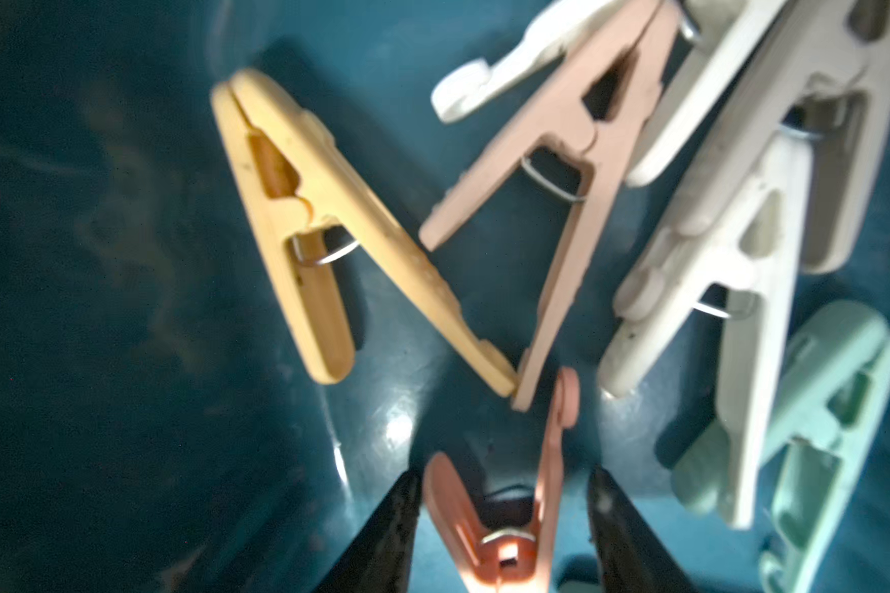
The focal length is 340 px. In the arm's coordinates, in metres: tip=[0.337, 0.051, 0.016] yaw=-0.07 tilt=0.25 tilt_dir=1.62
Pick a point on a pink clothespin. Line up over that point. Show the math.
Pink clothespin: pixel (504, 560)
Where the gripper would land: (496, 490)
Gap right in the image ≈ 0.002 m
Gap up in the image ≈ -0.013 m
Image right, in the arm's axes = (cos(yaw), sin(yaw)) = (cos(-0.07), sin(-0.07)) = (0.998, -0.070)
Image up, in the arm's axes = (-sin(yaw), cos(yaw)) = (0.070, 0.998)
Move = gap right × image right + gap up × image up = 0.002 × (0.998, -0.070) + (-0.013) × (0.070, 0.998) = (0.001, -0.013) m
Target = tip + move = (0.337, 0.051) + (0.001, -0.013) = (0.338, 0.038) m
Length of the move = √(0.001² + (-0.013)²) = 0.013 m
Lined up before moving (within 0.02 m)? 0.013 < 0.02, so yes
